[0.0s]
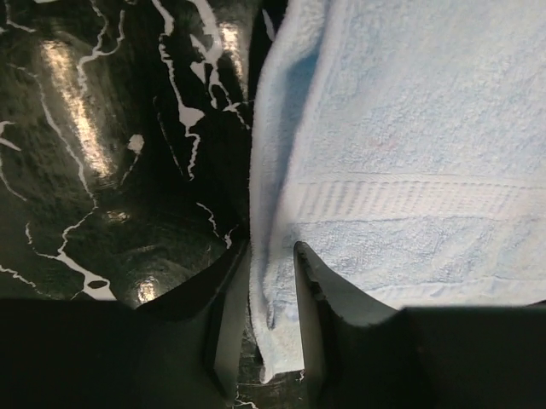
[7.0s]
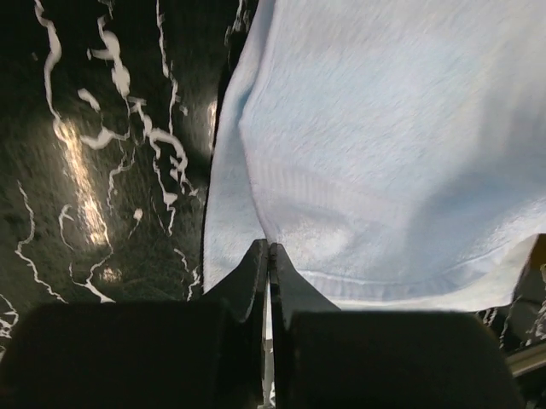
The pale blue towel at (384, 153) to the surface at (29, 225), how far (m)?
Around 0.228 meters.
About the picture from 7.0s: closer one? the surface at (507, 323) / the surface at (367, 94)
The closer one is the surface at (367, 94).
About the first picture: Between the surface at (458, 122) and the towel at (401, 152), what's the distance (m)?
I'd say 0.028 meters.
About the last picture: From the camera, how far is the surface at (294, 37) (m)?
It's roughly 0.187 meters from the lens.
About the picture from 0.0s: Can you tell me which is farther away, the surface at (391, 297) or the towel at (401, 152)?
The surface at (391, 297), it's more distant.
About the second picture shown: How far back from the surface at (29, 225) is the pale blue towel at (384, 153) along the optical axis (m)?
By about 0.057 meters.
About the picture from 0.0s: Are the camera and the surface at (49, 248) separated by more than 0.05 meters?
yes
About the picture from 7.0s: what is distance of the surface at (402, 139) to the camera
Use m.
0.239 meters, roughly.
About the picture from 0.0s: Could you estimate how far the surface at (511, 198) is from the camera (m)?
Somewhere near 0.178 meters.
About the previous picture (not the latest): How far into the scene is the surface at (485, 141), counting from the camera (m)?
Looks like 0.151 meters.
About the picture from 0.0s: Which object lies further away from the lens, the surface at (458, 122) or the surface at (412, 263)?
The surface at (412, 263) sits farther back.
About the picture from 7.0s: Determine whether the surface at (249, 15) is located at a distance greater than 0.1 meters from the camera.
yes
